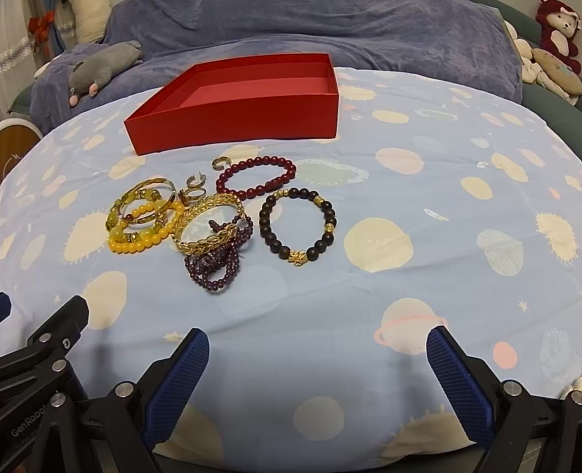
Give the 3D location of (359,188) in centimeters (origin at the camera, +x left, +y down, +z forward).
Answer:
(-5.6, -3.9, 21.7)

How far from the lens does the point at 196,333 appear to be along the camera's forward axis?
107 mm

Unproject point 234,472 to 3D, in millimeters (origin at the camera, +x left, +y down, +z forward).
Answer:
(33, 118, 99)

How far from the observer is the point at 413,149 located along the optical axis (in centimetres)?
25.8

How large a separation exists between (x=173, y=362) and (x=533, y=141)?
53.8 centimetres

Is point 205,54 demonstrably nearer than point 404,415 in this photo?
No

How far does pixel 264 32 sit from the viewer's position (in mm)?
1023

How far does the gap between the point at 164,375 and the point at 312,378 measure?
7.6 cm

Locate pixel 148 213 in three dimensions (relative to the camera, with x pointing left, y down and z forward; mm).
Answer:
(127, -22, 221)

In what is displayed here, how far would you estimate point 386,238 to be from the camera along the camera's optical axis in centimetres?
18.1

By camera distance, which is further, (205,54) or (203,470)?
(205,54)

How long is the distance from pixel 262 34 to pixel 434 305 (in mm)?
1346

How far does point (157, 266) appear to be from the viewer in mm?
179

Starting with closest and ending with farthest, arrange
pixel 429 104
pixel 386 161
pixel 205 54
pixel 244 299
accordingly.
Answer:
pixel 244 299 → pixel 386 161 → pixel 429 104 → pixel 205 54

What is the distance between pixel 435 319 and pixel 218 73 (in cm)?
49.8

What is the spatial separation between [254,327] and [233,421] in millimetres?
54

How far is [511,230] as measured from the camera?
17.8 cm

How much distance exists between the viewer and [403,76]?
447mm

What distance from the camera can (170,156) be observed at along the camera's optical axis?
277 mm

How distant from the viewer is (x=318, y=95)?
23.7cm

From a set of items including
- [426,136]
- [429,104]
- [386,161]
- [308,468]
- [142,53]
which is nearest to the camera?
[308,468]

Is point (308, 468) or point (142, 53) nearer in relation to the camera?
point (308, 468)

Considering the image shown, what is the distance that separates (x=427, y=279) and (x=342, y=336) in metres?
0.07
